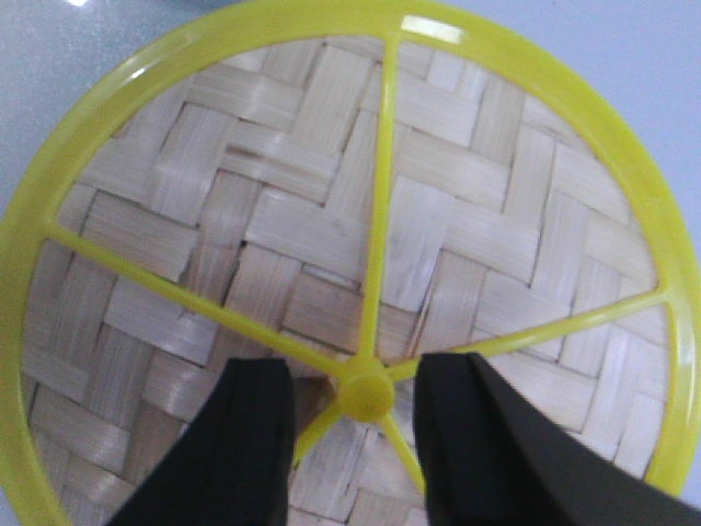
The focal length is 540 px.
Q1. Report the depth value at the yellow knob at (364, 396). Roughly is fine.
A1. 132 millimetres

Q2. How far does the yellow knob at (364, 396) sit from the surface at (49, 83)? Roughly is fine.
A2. 140 millimetres

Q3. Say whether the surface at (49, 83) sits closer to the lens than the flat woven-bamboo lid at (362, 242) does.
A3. no

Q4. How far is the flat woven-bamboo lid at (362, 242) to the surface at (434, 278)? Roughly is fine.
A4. 22 millimetres

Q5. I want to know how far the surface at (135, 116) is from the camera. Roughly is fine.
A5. 154 millimetres

